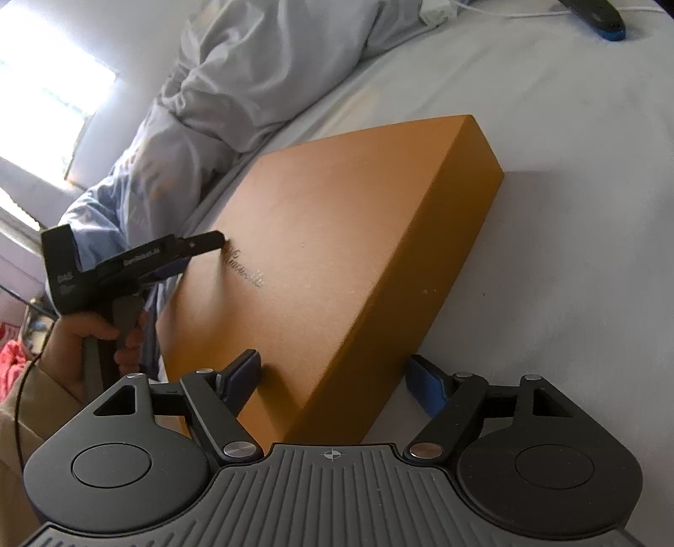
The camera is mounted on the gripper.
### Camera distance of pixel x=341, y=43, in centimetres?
32.7

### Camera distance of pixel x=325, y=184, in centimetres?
15.7

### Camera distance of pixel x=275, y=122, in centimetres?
43.6

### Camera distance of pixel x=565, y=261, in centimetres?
9.7

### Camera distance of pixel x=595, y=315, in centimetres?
8.1

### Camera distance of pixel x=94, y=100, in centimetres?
70.7

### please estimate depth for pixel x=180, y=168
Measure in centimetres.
47.3

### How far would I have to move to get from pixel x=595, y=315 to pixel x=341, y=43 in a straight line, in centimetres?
41.9

